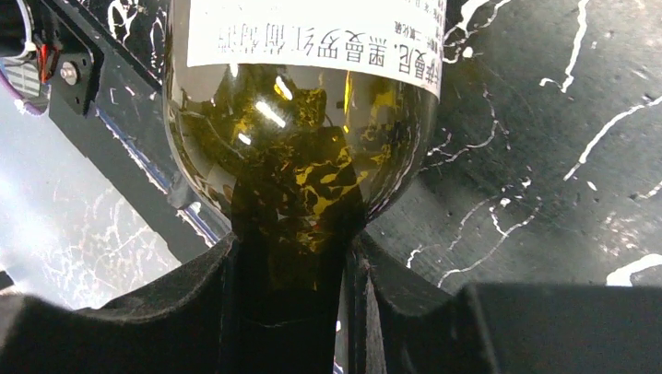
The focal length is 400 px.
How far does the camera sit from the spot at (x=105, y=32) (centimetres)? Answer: 30.9 cm
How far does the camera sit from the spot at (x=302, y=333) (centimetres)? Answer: 11.0 cm
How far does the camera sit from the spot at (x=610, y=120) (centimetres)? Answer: 16.5 cm
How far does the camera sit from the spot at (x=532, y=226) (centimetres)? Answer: 19.4 cm
